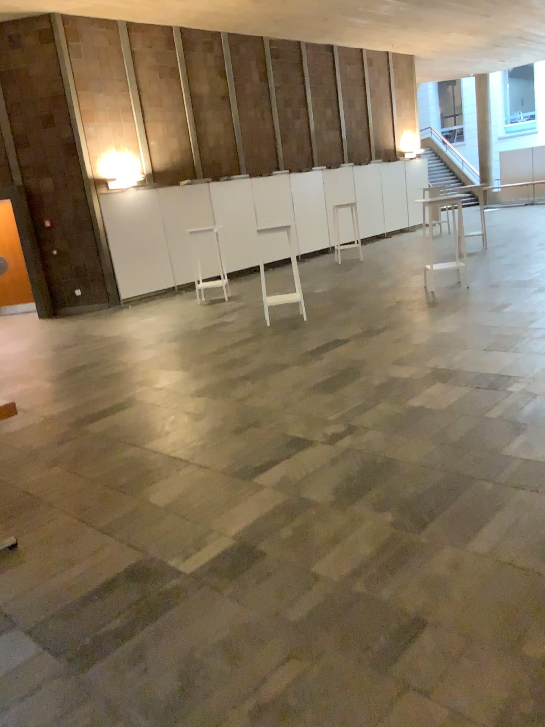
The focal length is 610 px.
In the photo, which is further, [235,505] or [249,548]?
[235,505]

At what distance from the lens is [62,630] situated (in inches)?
92.4

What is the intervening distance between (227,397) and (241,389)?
0.18 m

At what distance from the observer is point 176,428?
169 inches

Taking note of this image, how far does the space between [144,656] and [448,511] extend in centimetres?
148

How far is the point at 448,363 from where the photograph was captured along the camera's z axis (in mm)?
4809

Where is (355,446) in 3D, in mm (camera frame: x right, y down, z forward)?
(503, 543, 3646)

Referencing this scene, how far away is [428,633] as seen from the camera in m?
2.09

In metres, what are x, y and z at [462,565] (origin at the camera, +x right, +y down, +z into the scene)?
(0.76, 0.84, 2.42)

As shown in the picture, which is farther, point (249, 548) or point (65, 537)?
point (65, 537)

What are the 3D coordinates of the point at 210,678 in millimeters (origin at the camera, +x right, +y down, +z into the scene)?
(-204, 1076, 2020)

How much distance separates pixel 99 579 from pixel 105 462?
1.30 m

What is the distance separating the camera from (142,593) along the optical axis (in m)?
2.51

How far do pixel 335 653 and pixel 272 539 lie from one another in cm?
77

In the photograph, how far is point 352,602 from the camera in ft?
7.51

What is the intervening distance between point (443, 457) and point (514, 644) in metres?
1.43

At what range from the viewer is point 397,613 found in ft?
7.21

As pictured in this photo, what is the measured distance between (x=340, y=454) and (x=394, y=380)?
124 centimetres

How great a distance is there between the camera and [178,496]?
3.30 metres

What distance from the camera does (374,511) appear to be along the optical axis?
290 centimetres
